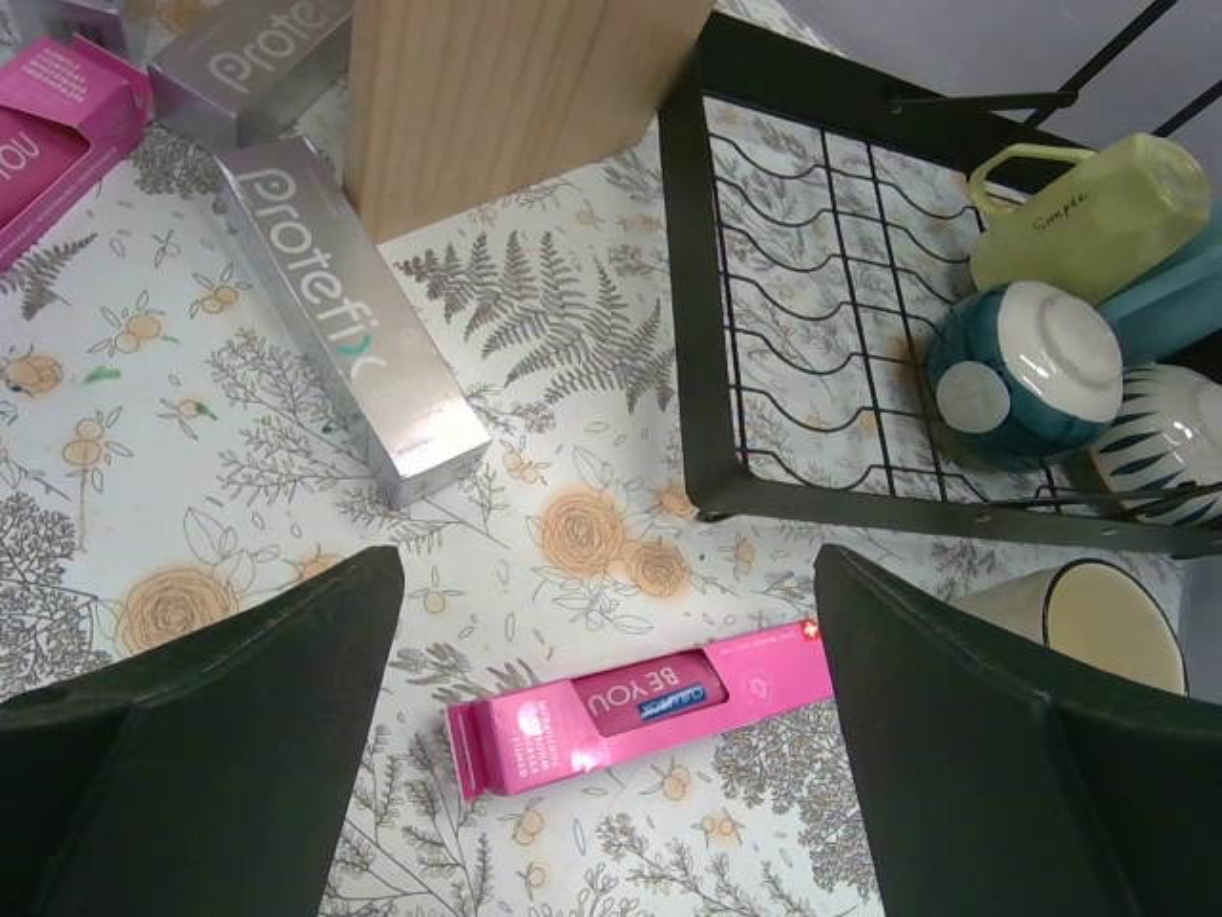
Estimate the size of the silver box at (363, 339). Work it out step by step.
Real size ≈ 17.0 cm
Edge pixels: (252, 147), (446, 481)
Apparent size = sqrt((446 - 252)^2 + (481 - 147)^2) = 386 px
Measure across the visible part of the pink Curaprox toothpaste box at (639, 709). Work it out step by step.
Real size ≈ 3.8 cm
Edge pixels: (629, 664), (650, 754)
Apparent size = sqrt((650 - 629)^2 + (754 - 664)^2) = 92 px
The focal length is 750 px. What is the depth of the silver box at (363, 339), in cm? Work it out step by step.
Depth = focal length * real size / apparent size = 750 * 17.0 / 386 = 33.0 cm
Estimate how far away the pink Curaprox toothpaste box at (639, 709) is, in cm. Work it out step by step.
Depth = focal length * real size / apparent size = 750 * 3.8 / 92 = 31.0 cm
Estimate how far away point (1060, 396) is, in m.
0.400
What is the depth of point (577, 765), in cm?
28.8
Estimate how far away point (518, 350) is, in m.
0.383
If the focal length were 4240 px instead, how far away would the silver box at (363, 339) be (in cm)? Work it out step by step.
Depth = focal length * real size / apparent size = 4240 * 17.0 / 386 = 186.7 cm
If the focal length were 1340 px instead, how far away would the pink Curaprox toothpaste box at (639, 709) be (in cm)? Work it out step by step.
Depth = focal length * real size / apparent size = 1340 * 3.8 / 92 = 55.3 cm
